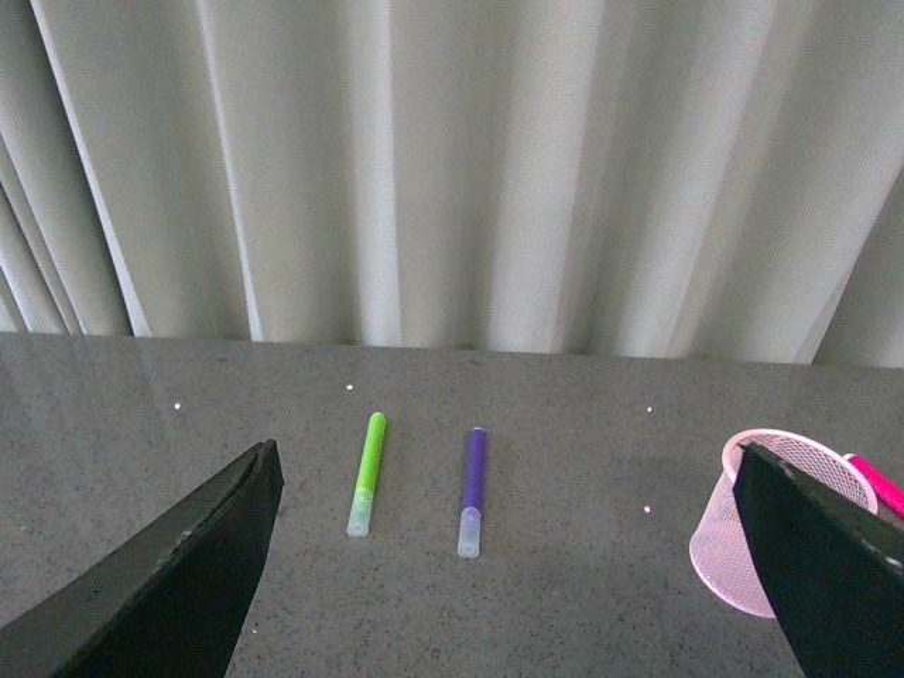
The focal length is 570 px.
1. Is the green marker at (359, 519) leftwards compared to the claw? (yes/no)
Yes.
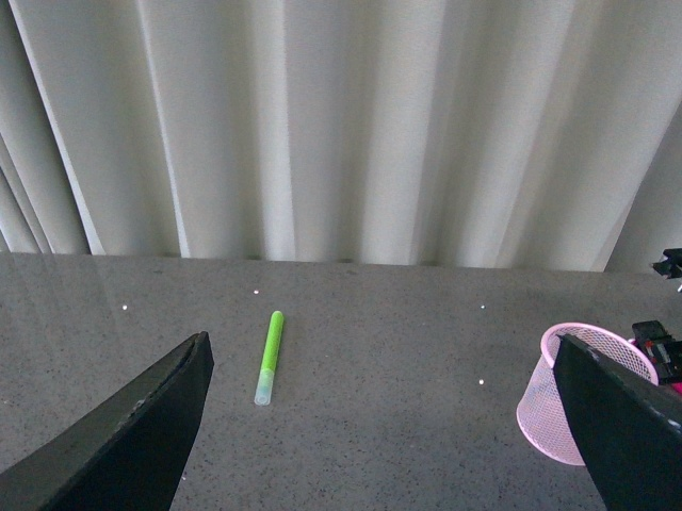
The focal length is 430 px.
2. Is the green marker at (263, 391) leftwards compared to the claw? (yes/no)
Yes.
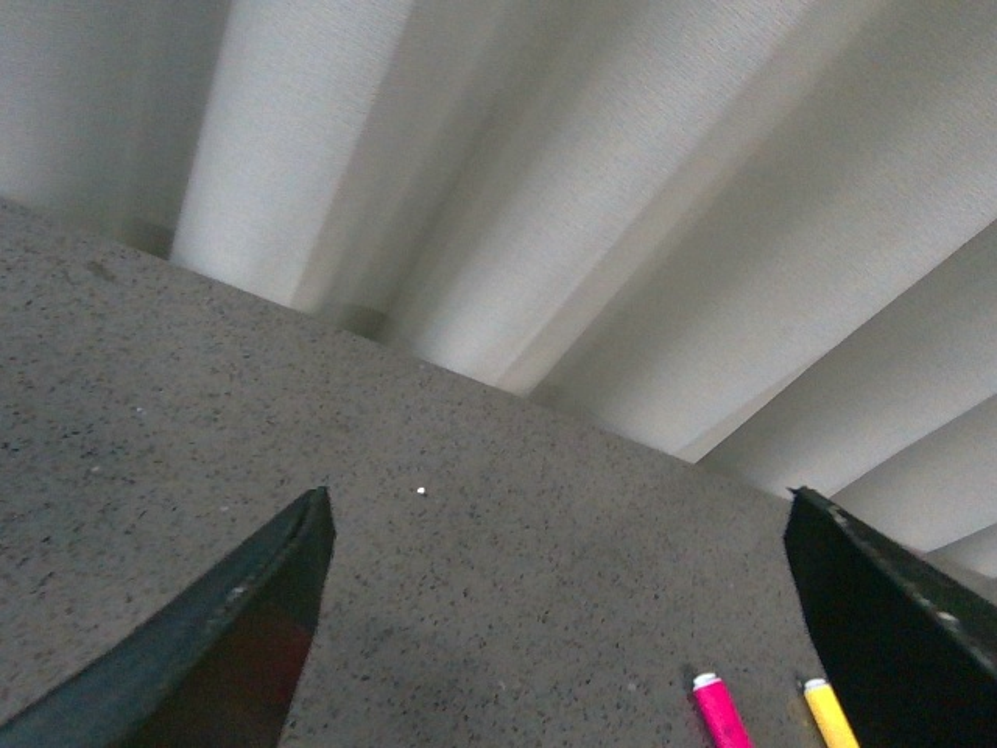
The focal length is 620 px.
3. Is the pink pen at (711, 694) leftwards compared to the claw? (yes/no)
No.
